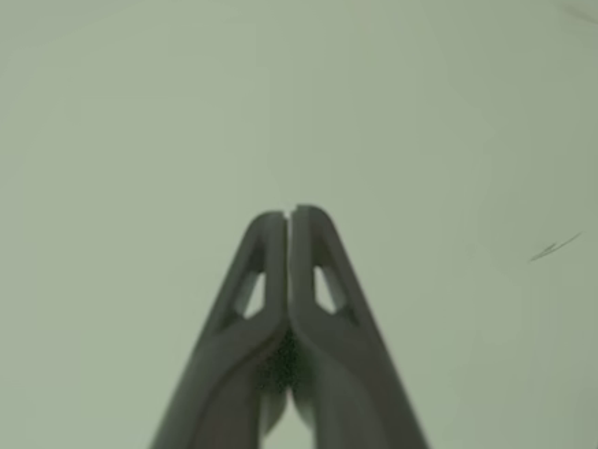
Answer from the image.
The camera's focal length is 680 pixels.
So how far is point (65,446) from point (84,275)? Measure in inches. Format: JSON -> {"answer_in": 10.1}
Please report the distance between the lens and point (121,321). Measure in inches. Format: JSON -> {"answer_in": 27.1}
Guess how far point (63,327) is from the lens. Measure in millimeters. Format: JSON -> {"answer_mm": 682}
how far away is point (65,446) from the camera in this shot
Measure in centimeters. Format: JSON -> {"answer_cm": 77.9}
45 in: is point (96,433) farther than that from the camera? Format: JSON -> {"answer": false}
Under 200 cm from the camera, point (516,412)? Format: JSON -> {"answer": true}
